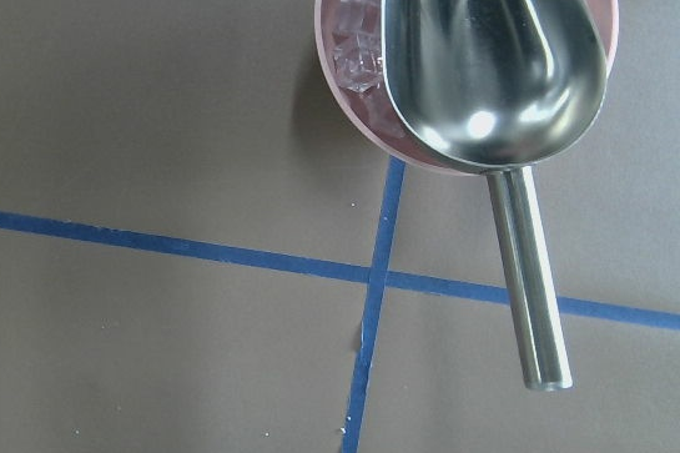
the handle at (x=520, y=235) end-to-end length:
93 millimetres
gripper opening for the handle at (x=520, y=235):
18 millimetres
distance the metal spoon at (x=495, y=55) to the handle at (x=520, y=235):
86 millimetres
